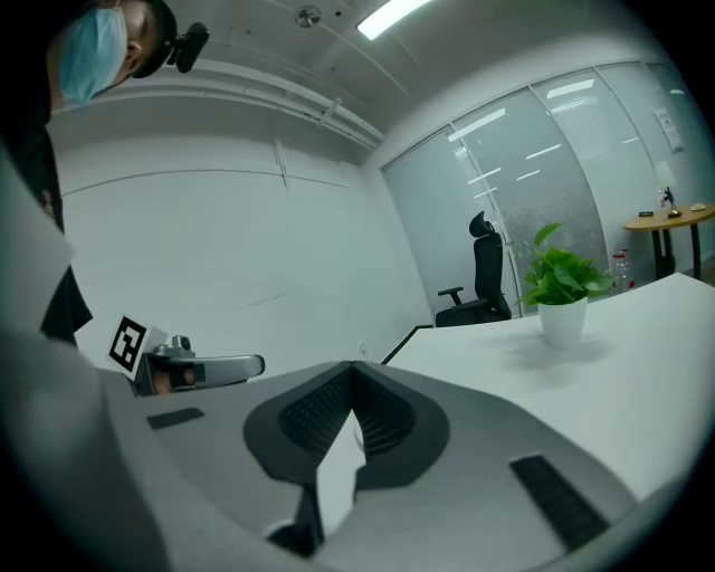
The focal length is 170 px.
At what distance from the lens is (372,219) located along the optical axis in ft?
6.918

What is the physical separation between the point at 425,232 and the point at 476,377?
78.04 inches

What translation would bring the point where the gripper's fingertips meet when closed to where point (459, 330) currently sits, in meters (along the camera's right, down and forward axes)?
(0.320, 0.094, 0.348)

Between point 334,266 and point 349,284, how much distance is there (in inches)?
8.77

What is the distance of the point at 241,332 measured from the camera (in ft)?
3.034

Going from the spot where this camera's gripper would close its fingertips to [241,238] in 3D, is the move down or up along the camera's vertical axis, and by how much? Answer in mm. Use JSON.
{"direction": "up", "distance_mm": 361}

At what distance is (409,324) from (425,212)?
4.706ft

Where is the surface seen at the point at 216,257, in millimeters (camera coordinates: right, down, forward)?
(-919, -158, 918)

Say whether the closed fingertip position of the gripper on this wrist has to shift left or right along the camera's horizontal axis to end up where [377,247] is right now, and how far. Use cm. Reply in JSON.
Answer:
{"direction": "right", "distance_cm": 26.1}

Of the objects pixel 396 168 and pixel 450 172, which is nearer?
pixel 450 172

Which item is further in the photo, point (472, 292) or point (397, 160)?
point (397, 160)

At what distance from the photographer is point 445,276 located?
1.922 meters

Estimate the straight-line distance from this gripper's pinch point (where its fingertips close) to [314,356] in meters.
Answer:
1.264

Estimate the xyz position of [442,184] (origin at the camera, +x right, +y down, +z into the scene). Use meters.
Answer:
(0.998, -1.112, 1.665)

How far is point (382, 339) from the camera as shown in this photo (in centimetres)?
176.4

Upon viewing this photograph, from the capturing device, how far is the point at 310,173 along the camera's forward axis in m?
1.614

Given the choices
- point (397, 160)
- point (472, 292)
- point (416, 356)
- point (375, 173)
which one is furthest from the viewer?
point (375, 173)

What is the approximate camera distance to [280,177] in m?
1.369

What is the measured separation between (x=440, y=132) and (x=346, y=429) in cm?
255.3

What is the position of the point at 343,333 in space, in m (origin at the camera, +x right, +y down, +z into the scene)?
(-0.111, 0.456, 1.441)

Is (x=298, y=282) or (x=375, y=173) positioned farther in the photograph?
(x=375, y=173)

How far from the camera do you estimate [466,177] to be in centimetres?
146.8

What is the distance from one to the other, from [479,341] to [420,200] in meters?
1.981

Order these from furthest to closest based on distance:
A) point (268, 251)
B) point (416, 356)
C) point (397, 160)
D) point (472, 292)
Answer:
point (397, 160) > point (472, 292) > point (268, 251) > point (416, 356)

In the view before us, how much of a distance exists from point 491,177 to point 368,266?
1.648 metres

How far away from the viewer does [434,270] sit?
2.001 m

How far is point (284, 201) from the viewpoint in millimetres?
1344
